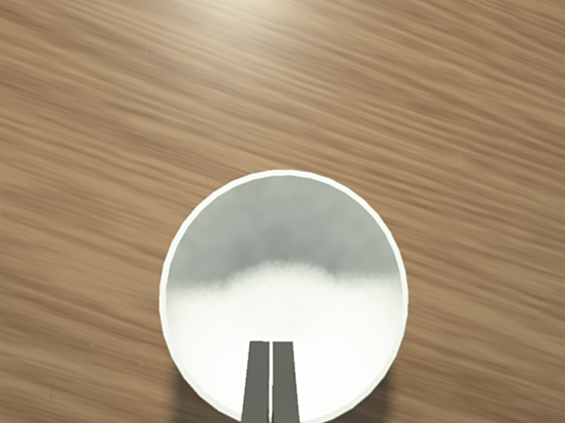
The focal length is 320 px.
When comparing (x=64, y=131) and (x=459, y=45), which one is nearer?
(x=64, y=131)

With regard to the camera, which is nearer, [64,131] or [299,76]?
[64,131]

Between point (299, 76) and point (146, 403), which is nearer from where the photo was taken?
point (146, 403)

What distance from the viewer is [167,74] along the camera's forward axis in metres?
0.223

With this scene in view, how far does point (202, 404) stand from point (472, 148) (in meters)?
0.258

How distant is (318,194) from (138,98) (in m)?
0.141

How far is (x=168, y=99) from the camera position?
22.0 centimetres

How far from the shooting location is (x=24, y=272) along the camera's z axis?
0.619 feet

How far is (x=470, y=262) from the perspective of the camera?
0.228 meters

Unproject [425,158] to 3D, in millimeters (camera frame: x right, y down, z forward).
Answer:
(106, -39, 239)

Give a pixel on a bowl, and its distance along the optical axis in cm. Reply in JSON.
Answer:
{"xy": [284, 288], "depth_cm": 20.4}

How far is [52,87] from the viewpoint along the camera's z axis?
0.692 ft

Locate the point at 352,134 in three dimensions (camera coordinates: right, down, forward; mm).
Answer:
(51, -57, 234)

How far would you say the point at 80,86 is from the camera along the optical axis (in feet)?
0.700

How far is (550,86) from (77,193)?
36.9 centimetres

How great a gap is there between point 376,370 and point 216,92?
0.666 feet

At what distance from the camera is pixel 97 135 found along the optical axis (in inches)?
8.23

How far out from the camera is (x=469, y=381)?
0.213 meters
